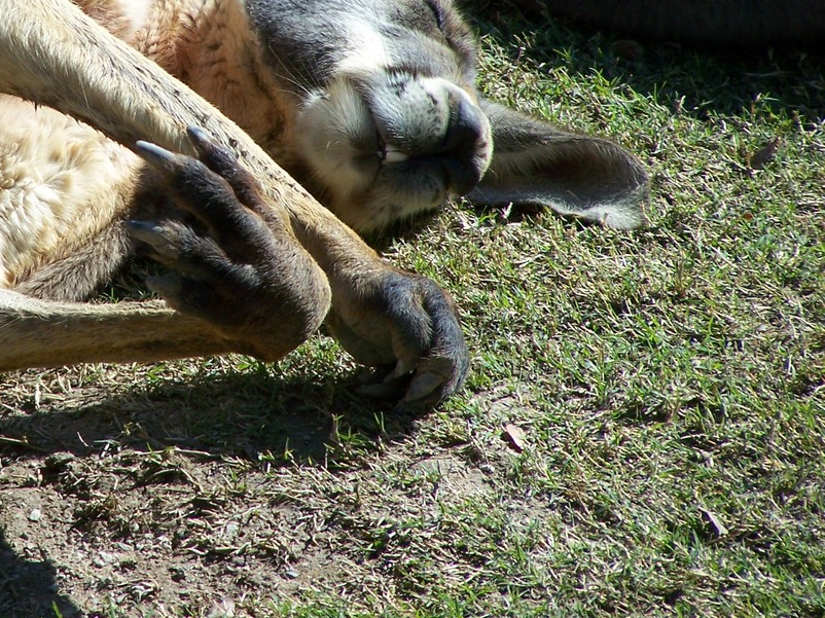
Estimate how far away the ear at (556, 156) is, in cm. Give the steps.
Edge pixels: (471, 190), (644, 220)
Physical size ≈ 8.7 cm
Size in pixels = √((644 - 471)² + (220 - 190)²) = 176 px
Focal length ≈ 14320 px
Distance = focal length × physical size / size in pixels = 14320 × 8.7 / 176 = 707.9 cm
